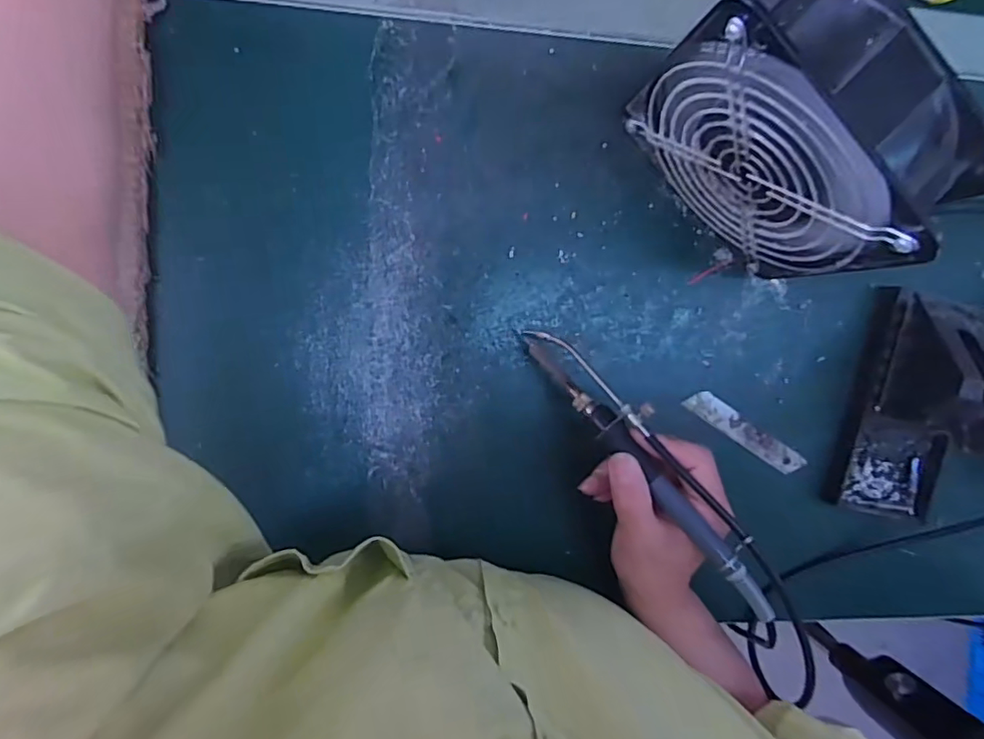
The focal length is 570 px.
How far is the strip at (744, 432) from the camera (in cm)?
40.4
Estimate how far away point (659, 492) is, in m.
0.322
